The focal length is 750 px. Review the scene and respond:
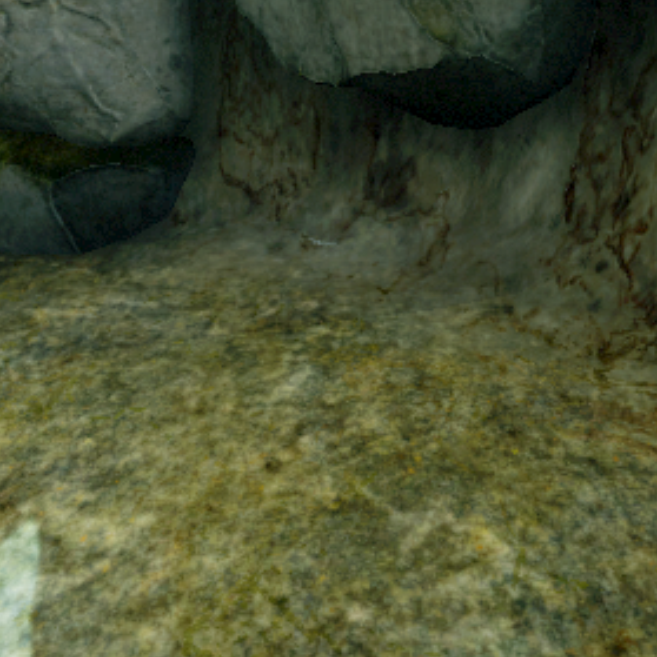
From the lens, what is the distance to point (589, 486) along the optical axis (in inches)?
232

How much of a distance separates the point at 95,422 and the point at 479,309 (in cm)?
408

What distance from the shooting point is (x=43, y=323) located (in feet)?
29.5

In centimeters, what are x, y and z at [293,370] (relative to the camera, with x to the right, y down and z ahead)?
(-32, 38, 766)

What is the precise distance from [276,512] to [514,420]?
7.24ft

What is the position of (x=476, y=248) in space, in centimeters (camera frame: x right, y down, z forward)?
(183, -101, 898)

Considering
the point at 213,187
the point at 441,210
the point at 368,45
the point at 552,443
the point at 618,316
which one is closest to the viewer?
the point at 552,443

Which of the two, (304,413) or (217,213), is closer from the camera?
(304,413)

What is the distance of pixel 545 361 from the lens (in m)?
7.35

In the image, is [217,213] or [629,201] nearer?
[629,201]

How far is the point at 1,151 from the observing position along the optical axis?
34.2 feet

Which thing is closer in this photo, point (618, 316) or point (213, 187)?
point (618, 316)

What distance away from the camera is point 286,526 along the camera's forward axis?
19.4ft

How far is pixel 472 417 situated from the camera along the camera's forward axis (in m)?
6.74

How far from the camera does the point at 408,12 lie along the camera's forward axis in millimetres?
7541

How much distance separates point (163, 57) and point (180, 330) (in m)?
4.29

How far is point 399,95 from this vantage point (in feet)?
28.3

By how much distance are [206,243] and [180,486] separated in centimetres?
475

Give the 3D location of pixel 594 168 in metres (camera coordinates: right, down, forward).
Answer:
(3.02, -1.83, 8.16)

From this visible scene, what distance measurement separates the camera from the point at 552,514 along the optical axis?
18.7 feet

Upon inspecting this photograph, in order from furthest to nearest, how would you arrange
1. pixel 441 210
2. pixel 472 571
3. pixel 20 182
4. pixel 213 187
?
1. pixel 213 187
2. pixel 20 182
3. pixel 441 210
4. pixel 472 571

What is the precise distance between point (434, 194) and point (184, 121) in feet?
13.2

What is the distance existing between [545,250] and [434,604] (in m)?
4.58
